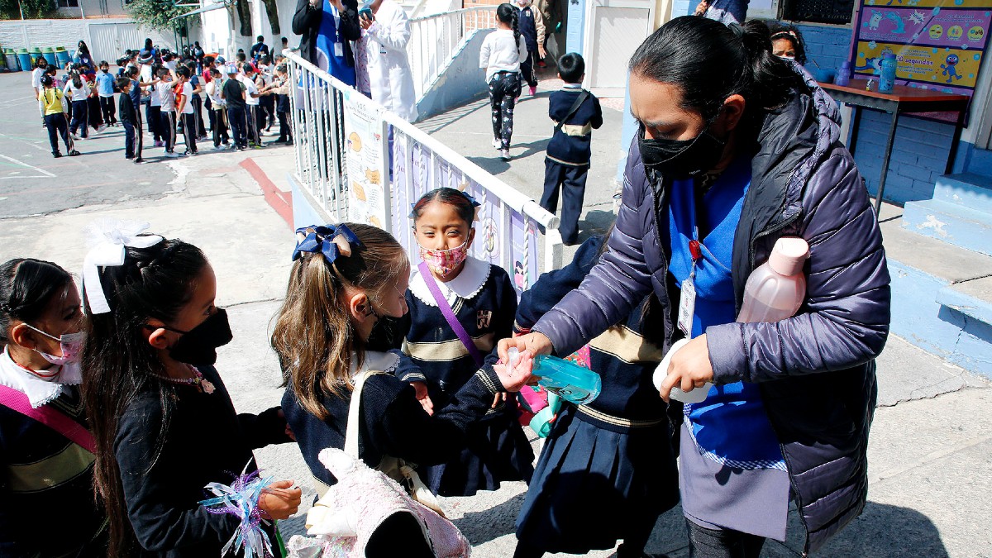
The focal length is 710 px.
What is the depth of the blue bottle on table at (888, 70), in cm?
541.4
